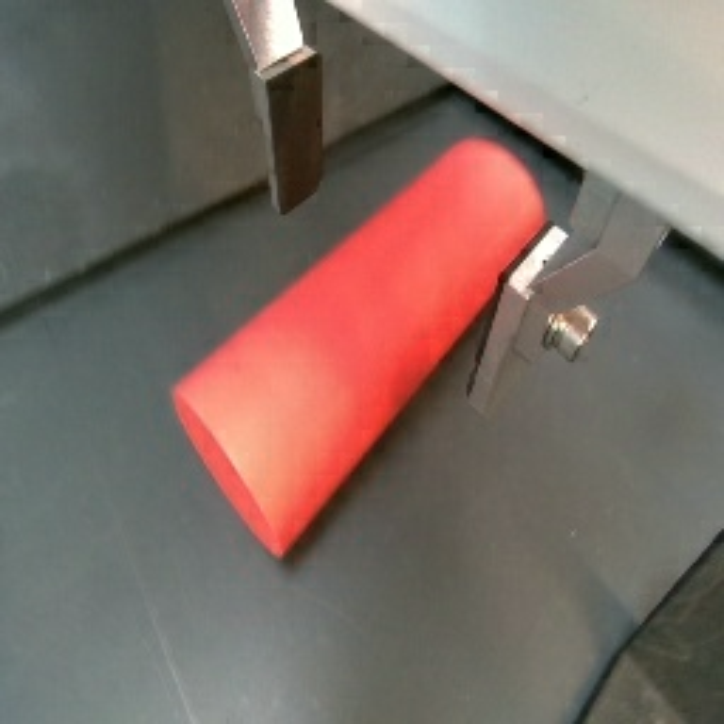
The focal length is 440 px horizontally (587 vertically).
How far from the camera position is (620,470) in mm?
157

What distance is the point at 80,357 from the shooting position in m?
0.175

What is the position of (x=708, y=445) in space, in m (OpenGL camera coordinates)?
(0.132, -0.022, -0.164)

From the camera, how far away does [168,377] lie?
0.564 ft

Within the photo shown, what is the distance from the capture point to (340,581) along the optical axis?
136 millimetres

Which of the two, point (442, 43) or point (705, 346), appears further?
point (705, 346)

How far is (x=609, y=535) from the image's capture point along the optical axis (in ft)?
0.477

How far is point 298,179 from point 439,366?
0.077 m

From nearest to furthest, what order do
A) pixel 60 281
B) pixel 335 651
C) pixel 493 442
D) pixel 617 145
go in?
1. pixel 617 145
2. pixel 335 651
3. pixel 493 442
4. pixel 60 281

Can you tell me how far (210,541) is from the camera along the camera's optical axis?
141 mm

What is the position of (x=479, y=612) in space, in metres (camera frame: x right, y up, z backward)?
(0.038, -0.056, -0.133)

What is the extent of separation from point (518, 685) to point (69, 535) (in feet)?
0.463

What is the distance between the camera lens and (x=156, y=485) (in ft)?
0.492

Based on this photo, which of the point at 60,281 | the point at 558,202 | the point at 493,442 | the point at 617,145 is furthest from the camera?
the point at 558,202

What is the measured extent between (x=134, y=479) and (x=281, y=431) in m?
0.064

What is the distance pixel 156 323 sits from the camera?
0.185m

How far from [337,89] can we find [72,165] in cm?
13.3

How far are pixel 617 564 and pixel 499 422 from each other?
0.051m

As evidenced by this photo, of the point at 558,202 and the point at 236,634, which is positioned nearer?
the point at 236,634

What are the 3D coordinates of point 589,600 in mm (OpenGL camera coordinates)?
(73, -55, -135)

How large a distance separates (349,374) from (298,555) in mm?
46

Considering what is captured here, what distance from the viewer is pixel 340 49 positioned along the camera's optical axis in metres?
0.240

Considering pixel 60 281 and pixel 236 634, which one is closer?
pixel 236 634
